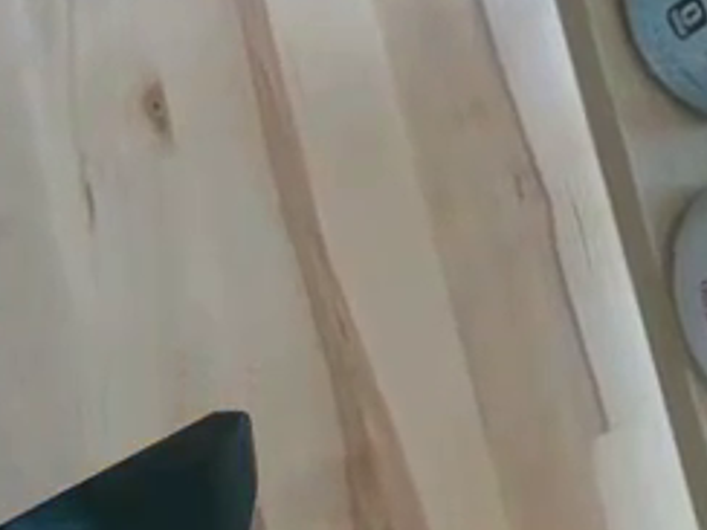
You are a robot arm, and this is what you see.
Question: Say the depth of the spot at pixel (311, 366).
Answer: 341 mm

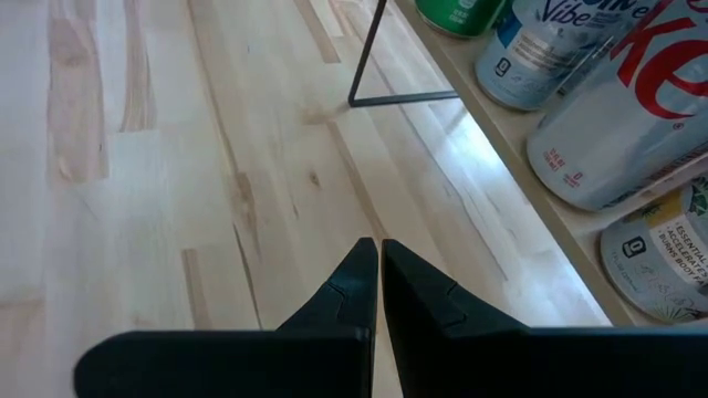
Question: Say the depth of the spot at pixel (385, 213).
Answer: 353 mm

